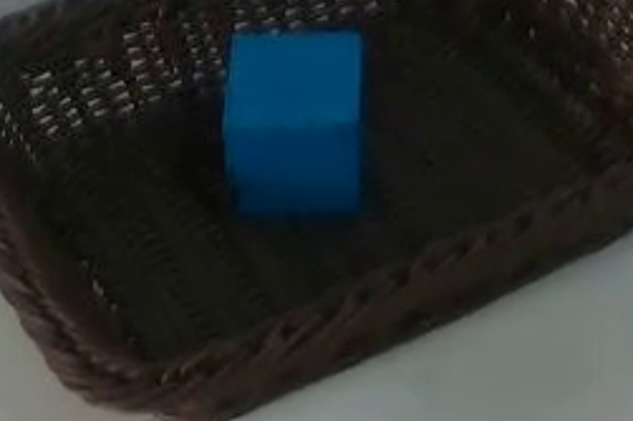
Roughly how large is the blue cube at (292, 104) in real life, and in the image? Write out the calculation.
True size: about 6.8 cm
Endpoints: (292, 34), (292, 215)
Size in pixels = 215 - 34 = 181 px
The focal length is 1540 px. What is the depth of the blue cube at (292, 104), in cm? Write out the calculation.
Depth = focal length * true size / size in pixels = 1540 * 6.8 / 181 = 57.9 cm
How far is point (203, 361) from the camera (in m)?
0.487
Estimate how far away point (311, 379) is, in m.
0.556
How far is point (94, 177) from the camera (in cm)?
61.4
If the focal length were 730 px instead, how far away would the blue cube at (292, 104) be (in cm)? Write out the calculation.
Depth = focal length * true size / size in pixels = 730 * 6.8 / 181 = 27.4 cm
